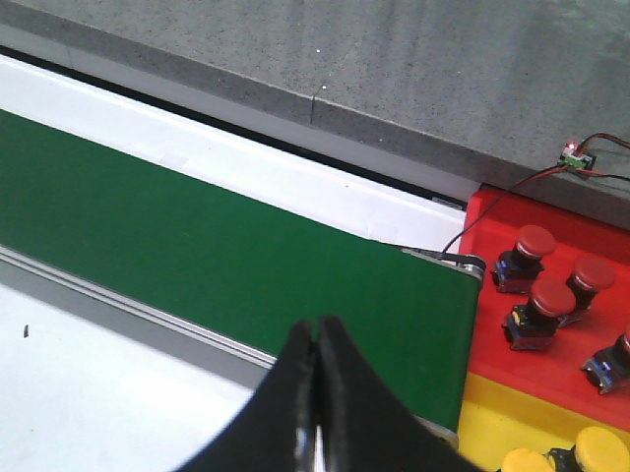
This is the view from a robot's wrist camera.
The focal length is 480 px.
If the photo were rotated 180 degrees, which side would the red plastic tray located at 549,376 end up on, right or left?
A) left B) right
Answer: A)
In a 1x2 grid whose cells are indexed by decreasing x, which cell contains the red plastic tray located at 549,376, column 0 or column 1?
A) column 0 B) column 1
Answer: A)
